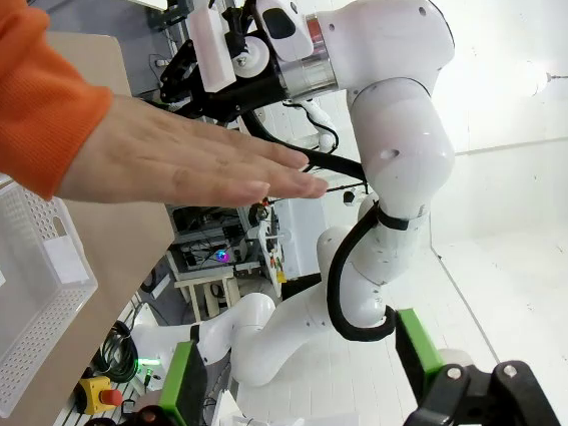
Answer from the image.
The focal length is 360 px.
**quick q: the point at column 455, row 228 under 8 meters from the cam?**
Yes.

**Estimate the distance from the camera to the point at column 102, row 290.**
I'd say 0.66 meters.

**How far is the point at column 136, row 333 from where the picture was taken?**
I'd estimate 0.85 meters.

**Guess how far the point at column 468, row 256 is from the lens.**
Roughly 3.17 meters from the viewpoint.

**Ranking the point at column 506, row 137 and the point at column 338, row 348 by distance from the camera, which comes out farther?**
The more distant is the point at column 506, row 137.

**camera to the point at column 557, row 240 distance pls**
I'd estimate 2.84 meters.

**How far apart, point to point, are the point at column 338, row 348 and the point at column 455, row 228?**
Around 1.79 meters.

